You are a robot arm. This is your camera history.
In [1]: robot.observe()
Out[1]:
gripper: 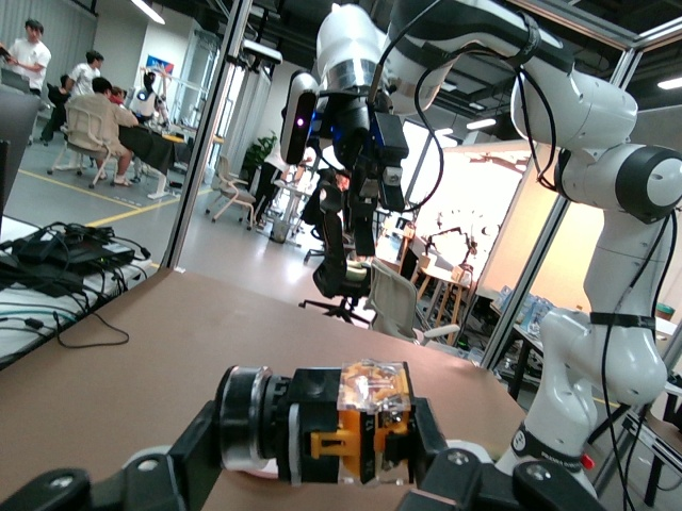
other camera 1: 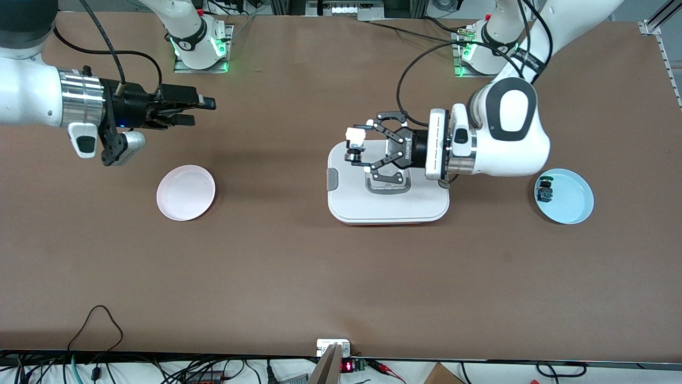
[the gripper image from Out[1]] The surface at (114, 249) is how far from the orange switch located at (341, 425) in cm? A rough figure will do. Roughly 138 cm.
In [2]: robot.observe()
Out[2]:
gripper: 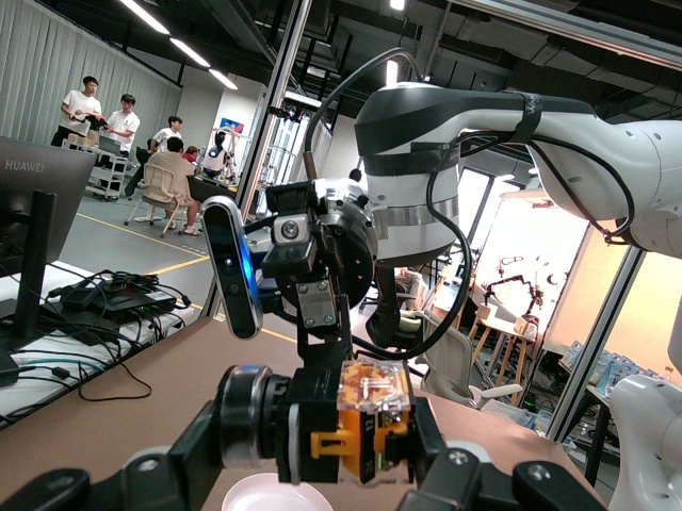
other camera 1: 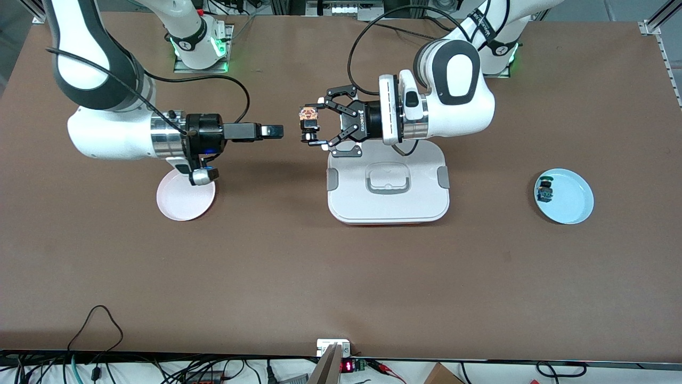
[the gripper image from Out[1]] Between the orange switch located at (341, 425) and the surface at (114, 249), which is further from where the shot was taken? I'd go with the surface at (114, 249).
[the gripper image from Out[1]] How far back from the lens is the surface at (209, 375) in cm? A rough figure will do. Close to 91 cm.
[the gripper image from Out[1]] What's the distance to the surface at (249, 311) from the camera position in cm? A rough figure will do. Roughly 132 cm from the viewpoint.
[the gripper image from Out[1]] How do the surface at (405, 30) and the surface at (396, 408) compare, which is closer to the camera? The surface at (396, 408), it seems.
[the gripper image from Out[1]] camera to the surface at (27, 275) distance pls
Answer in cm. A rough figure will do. Depth: 101 cm.
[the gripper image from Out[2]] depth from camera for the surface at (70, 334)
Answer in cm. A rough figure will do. Approximately 101 cm.
